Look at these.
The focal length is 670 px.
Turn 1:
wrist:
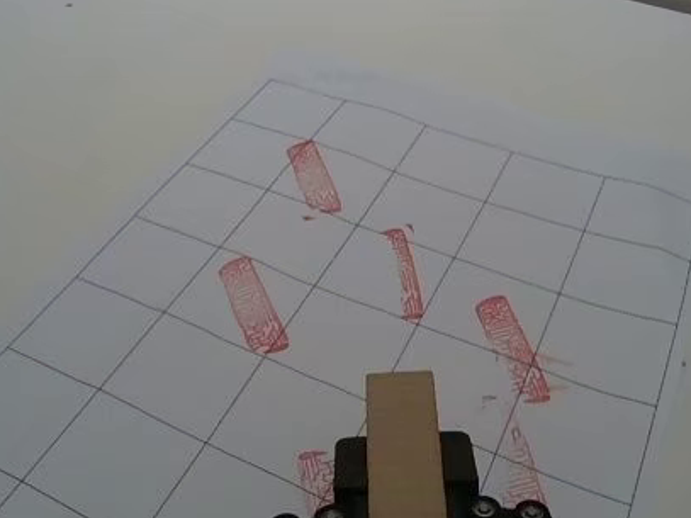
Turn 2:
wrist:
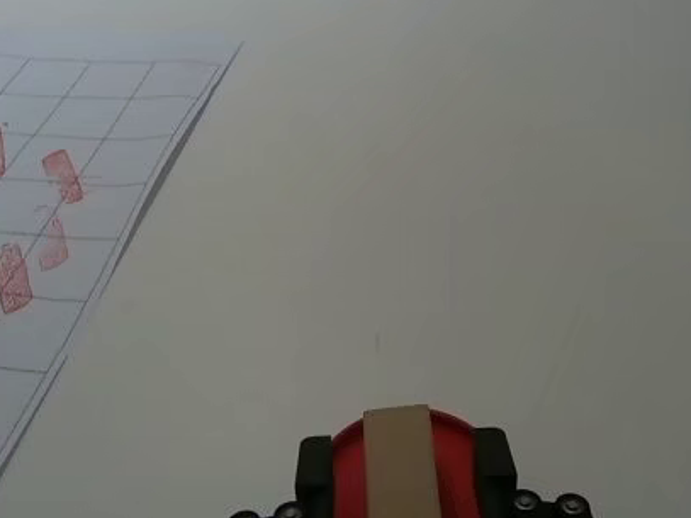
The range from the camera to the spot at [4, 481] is 219 mm.
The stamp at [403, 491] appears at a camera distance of 150 mm.
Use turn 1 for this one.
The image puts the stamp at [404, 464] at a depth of 153 mm.
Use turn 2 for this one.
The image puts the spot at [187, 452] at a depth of 215 mm.
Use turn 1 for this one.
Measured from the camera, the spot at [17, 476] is 193 mm away.
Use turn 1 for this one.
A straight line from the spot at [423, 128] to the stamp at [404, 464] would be 149 mm long.
